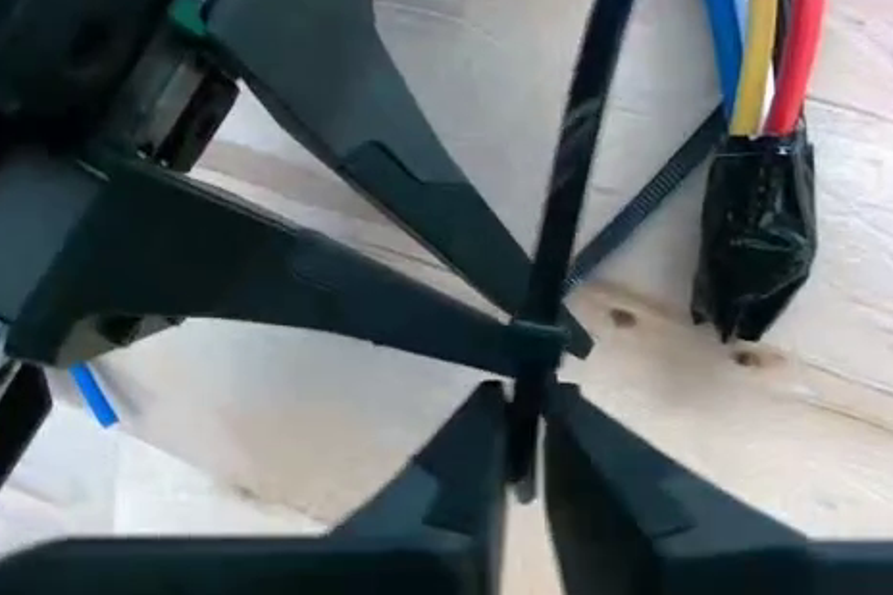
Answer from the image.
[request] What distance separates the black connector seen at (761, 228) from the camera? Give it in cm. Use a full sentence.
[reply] The camera is separated from the black connector seen at (761, 228) by 12.1cm.
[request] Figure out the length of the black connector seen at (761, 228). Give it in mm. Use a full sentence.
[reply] The physical length of the black connector seen at (761, 228) comes to roughly 41mm.
